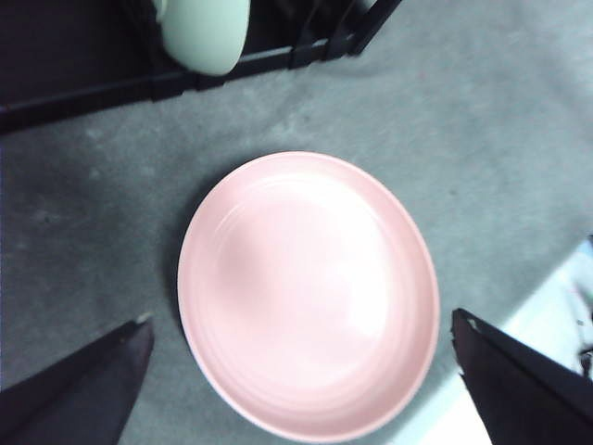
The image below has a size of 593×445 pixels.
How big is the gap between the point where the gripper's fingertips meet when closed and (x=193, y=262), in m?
0.171

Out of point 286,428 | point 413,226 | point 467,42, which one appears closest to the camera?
point 286,428

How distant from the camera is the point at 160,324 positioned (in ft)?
0.913

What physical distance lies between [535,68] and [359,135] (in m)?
0.313

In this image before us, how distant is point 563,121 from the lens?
537 mm

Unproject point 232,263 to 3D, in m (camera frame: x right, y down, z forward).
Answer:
(-0.051, 0.029, 0.301)

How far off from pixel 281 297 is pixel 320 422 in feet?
0.285

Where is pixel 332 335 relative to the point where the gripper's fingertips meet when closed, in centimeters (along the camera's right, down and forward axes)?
(2.1, 5.4, 19.1)

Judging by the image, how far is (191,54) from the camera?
10.78 inches

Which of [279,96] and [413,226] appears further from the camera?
[279,96]

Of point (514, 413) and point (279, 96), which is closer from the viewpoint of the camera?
point (514, 413)

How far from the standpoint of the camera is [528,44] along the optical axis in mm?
560

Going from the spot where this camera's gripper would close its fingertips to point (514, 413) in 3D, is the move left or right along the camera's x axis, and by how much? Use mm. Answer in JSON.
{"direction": "right", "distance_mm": 45}

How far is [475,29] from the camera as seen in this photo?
1.716 feet

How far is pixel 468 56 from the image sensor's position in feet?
1.643

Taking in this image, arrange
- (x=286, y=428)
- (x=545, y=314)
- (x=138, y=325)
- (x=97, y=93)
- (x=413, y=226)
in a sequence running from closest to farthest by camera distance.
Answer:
(x=138, y=325), (x=286, y=428), (x=97, y=93), (x=413, y=226), (x=545, y=314)

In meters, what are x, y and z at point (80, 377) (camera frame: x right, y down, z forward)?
(-0.047, 0.033, 0.089)

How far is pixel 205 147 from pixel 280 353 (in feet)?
0.546

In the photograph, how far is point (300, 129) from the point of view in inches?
14.70

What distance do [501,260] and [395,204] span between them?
0.148 metres

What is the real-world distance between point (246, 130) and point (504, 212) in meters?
0.280

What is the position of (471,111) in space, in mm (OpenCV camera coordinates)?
(187, -124, 471)

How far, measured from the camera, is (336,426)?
0.898 feet

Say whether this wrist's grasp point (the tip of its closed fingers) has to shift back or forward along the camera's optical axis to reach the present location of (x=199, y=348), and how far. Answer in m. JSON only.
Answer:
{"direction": "forward", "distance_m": 0.138}

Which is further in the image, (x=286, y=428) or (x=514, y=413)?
(x=286, y=428)

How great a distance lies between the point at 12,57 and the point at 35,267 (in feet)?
0.486

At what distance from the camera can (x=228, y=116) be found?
348 mm
